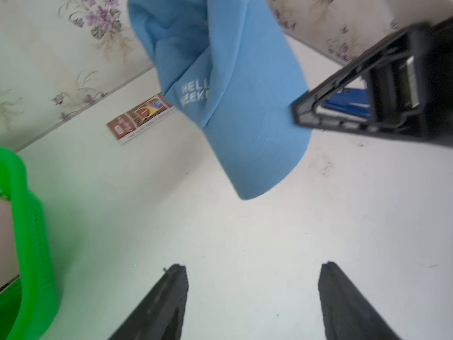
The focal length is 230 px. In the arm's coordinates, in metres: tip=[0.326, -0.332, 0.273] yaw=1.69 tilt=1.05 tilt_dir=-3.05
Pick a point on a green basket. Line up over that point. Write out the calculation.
Green basket: at (14, 332)
Spot straight below the gripper: (245, 295)
Error right in the image ≈ -0.216 m
Error up in the image ≈ -0.031 m
Image right, in the arm's axes = (cos(yaw), sin(yaw)) = (cos(1.69), sin(1.69)) = (-0.119, 0.993)
Image up, in the arm's axes = (-sin(yaw), cos(yaw)) = (-0.993, -0.119)
Move = error right · image right + error up · image up = -0.216 · (-0.119, 0.993) + (-0.031) · (-0.993, -0.119) = (0.056, -0.211) m
Goal = tip + move = (0.326, -0.332) + (0.056, -0.211) = (0.382, -0.543) m
Length of the move = √(0.056² + (-0.211)²) = 0.218 m
Lined up before moving (within 0.02 m)? 0.218 ≥ 0.02, so no
